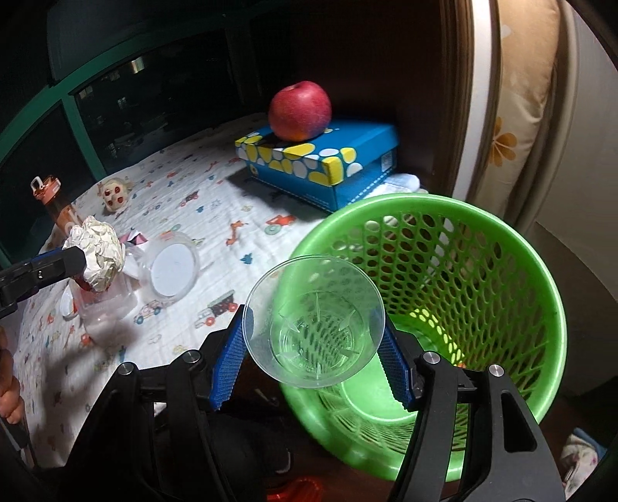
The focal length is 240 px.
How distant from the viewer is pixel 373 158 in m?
0.287

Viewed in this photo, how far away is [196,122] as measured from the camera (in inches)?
27.34

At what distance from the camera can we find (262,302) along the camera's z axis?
11.3cm

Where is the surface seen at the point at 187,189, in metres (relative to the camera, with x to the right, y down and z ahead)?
(-0.269, -0.130, 0.457)

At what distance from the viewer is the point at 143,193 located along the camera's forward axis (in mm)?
507

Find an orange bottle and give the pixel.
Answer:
[54,201]

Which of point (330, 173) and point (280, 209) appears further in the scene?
point (280, 209)

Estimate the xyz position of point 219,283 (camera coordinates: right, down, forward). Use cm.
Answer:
(-10.9, 4.0, 26.6)

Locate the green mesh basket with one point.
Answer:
(483,247)

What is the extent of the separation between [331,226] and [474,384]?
18.4cm

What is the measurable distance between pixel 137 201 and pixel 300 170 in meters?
0.473

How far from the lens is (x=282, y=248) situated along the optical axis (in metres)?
0.288

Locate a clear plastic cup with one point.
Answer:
(315, 323)

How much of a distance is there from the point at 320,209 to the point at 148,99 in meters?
0.731

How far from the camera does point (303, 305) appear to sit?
11.9 centimetres

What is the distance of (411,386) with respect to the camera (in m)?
0.064

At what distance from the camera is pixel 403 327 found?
0.379 meters

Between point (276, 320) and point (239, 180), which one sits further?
point (239, 180)

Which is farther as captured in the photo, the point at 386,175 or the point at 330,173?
the point at 386,175

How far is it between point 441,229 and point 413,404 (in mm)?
236
